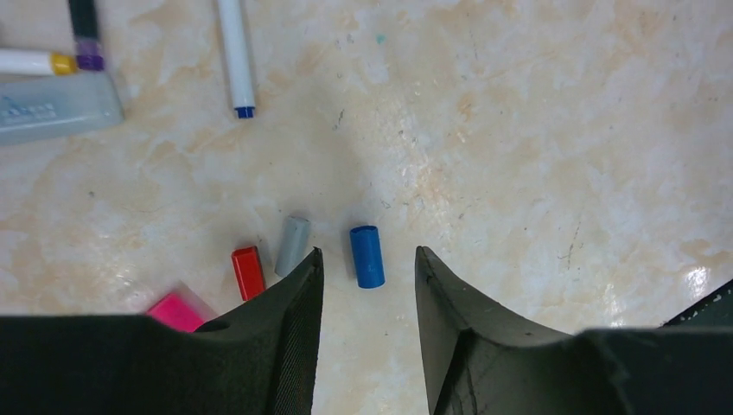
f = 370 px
Input: Range to the marker at 240,69? Measure in millimeters. Just the number.
Output: 173
Input: Please tell me the depth of the blue cap at 365,233 as seen from the camera. Measure in millimeters. Just the number.
Output: 192
Input: What would the blue cap at 365,233 measure tip to tip? Measure in millimeters. Just the number.
Output: 33
